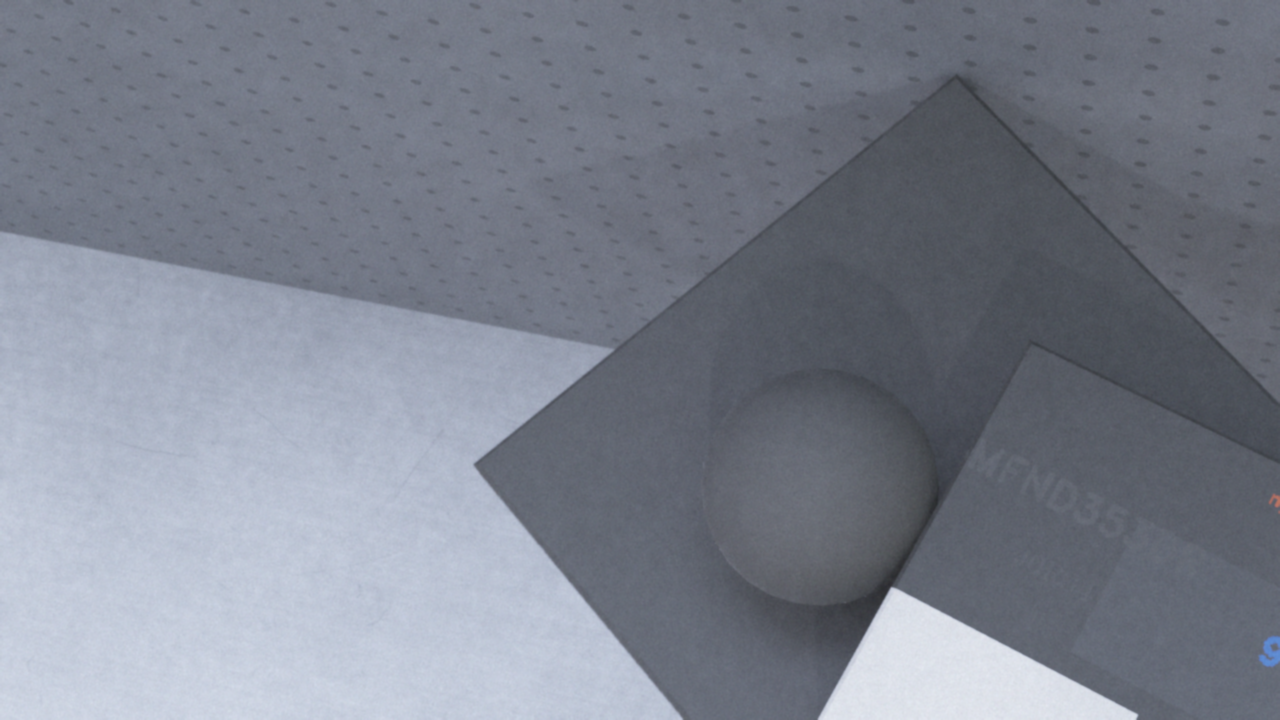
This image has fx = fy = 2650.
1. What's the depth to the spot at column 1081, row 628?
42.4 centimeters from the camera.
2. What's the depth to the spot at column 1232, row 462?
43.0 centimeters from the camera.
3. What's the depth to the spot at column 159, row 122?
62.4 centimeters from the camera.
4. What's the depth to the spot at column 540, row 450?
47.5 centimeters from the camera.
